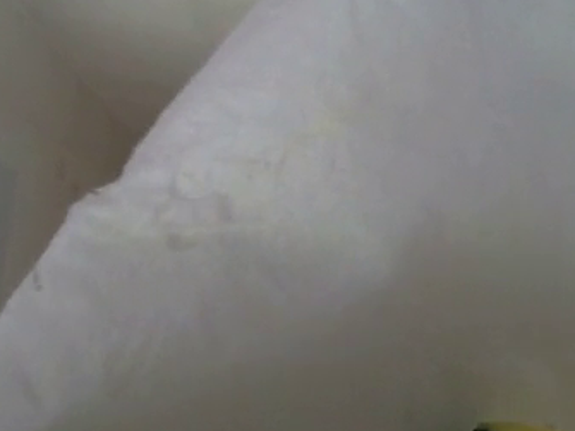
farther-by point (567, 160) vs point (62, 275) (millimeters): 25
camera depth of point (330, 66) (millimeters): 91
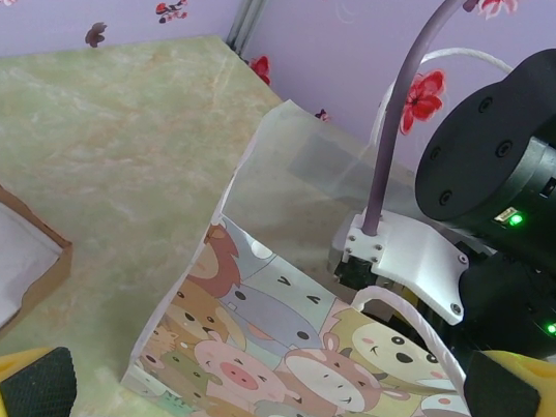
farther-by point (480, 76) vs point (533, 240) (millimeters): 472
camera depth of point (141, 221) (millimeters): 470
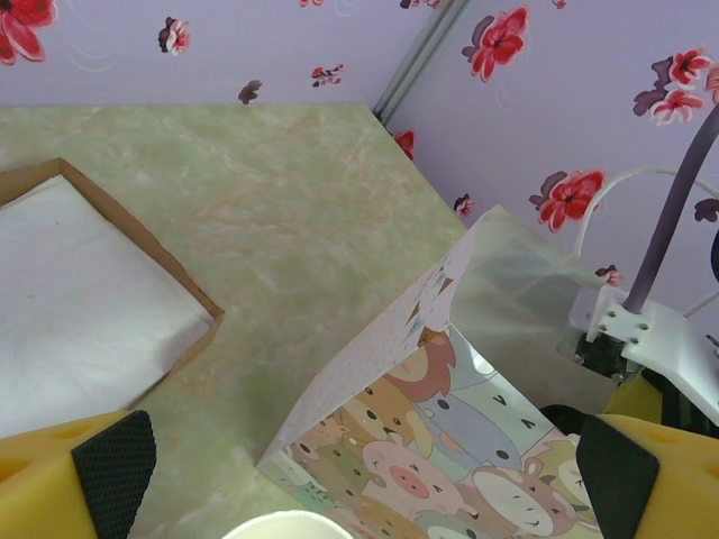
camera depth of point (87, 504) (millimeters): 74
